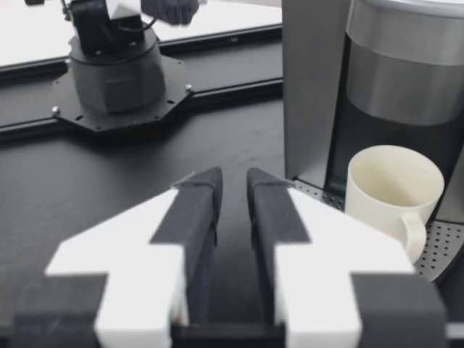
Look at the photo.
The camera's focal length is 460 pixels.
[request] Would you mind estimating how wide the handle located at (416, 232) is? [mm]
[reply] 16
[request] How far is the handle located at (416, 232) from where the picture was taken? [mm]
[reply] 366
